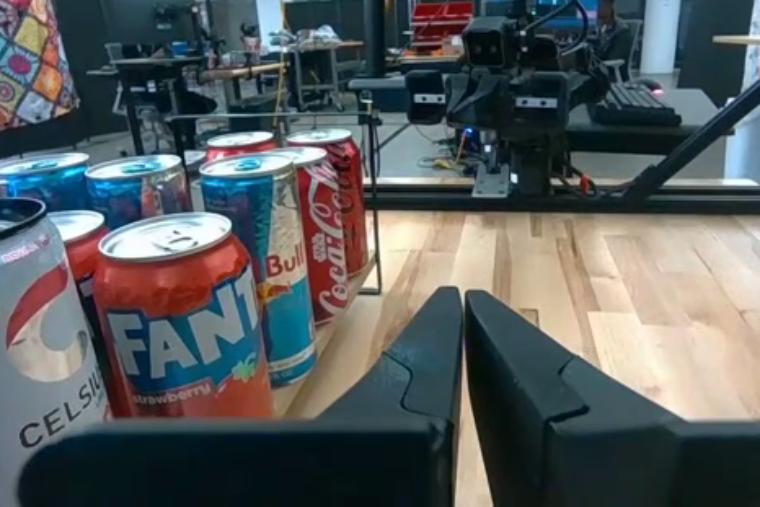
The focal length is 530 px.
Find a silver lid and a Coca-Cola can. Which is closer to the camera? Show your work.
Silver lid: pixel (178, 235), depth ≈ 23.0 cm
Coca-Cola can: pixel (317, 175), depth ≈ 35.9 cm
Compare the depths: 23.0 < 35.9
Answer: silver lid
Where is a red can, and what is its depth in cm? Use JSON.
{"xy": [175, 297], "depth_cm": 20.9}
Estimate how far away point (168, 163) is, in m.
0.315
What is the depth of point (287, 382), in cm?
32.7
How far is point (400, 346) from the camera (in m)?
0.077
